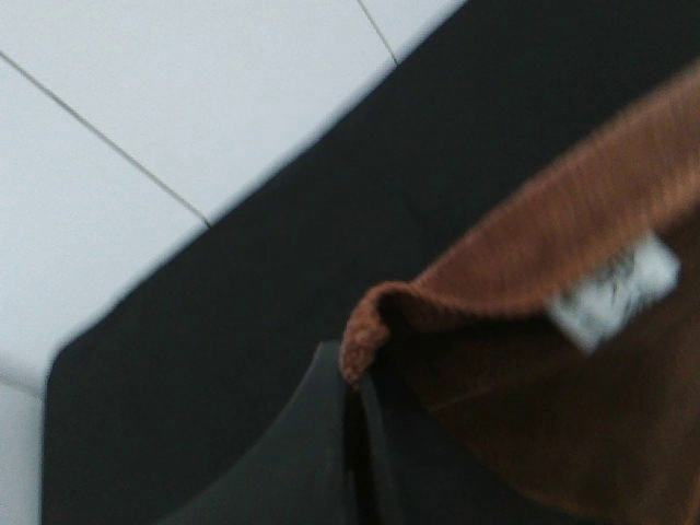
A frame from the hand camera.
| depth difference (the surface at (147, 218) farther than the surface at (121, 506)) (meters) | 0.258 |
| depth difference (the surface at (436, 114) farther than the surface at (337, 398)) (meters) | 0.577 |
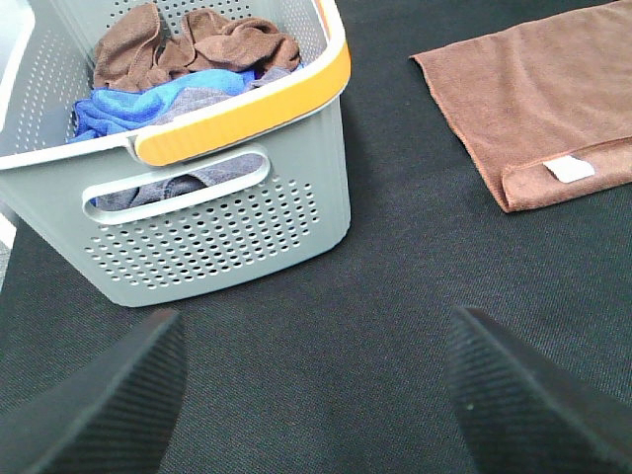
| depth difference (the surface at (384, 125) farther than the surface at (225, 410)) (meters) | 0.171 |
